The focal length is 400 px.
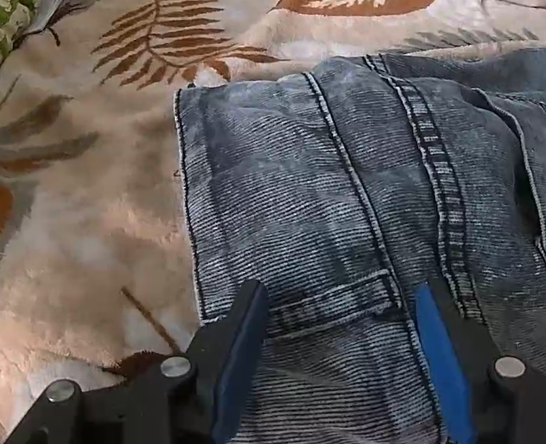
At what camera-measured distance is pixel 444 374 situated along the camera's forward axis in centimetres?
8.2

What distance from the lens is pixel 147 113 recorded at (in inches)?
8.60

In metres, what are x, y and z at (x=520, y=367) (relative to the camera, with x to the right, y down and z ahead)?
(0.050, 0.032, 0.069)

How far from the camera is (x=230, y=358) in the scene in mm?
85

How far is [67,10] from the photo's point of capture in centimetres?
30.1

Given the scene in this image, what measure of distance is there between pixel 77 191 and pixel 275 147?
11.1 cm

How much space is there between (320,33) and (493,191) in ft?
0.657

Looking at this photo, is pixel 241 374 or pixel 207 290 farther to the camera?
pixel 207 290

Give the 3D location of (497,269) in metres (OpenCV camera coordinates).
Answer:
(0.078, 0.018, 0.125)

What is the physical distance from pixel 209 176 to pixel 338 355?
83mm

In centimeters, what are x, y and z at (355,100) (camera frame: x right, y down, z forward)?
(3.3, -4.9, 15.6)

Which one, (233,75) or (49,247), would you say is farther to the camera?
(233,75)

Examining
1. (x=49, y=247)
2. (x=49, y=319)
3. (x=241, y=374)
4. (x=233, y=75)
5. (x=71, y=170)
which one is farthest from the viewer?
(x=233, y=75)

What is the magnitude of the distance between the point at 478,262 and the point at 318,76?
0.104m

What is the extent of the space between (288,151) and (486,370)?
0.104 metres

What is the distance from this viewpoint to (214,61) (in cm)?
23.9

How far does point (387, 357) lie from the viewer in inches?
4.29

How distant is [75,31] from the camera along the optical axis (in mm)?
281

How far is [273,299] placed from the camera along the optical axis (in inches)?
4.84

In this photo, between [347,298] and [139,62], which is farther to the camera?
[139,62]

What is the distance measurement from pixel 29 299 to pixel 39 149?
0.103 meters

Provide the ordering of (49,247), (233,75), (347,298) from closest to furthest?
1. (347,298)
2. (49,247)
3. (233,75)

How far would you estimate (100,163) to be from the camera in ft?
0.658
